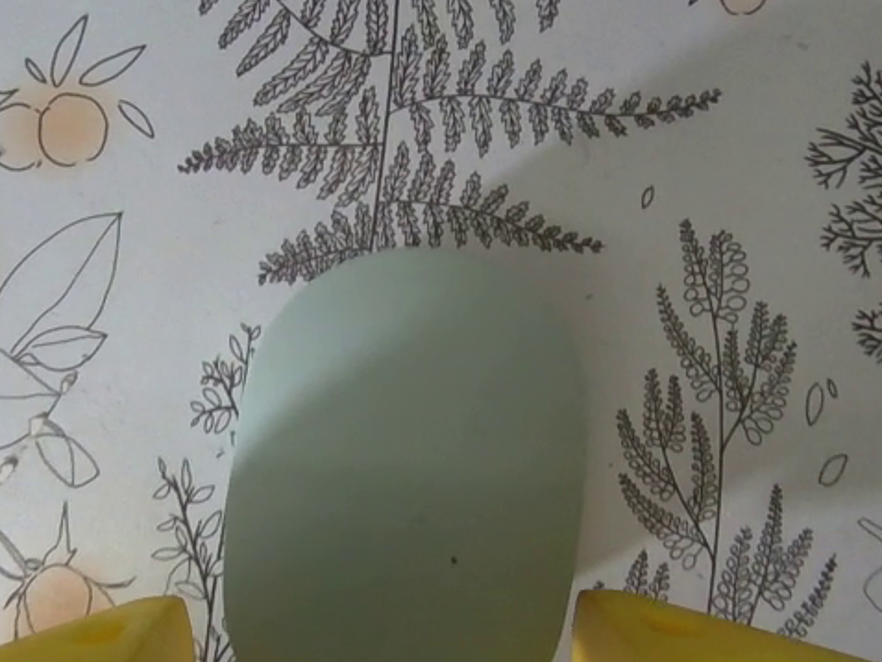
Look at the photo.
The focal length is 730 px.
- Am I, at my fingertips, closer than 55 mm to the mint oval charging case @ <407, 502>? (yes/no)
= yes
